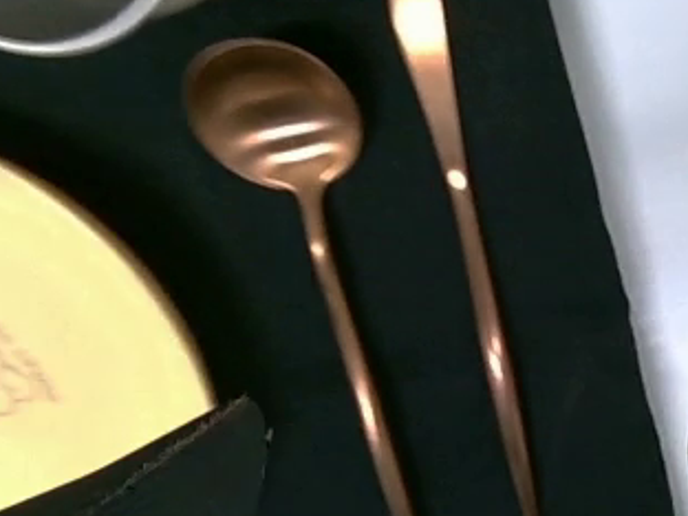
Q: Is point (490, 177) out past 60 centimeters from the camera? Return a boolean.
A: False
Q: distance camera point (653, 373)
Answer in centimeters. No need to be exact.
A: Depth: 27 centimeters.
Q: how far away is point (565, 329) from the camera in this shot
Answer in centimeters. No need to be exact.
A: Looks like 27 centimeters.
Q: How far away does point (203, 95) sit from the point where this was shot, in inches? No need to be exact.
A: 10 inches from the camera.
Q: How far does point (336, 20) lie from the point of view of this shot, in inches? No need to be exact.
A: I'd say 10 inches.
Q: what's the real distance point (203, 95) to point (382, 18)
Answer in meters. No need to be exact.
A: 0.06 meters
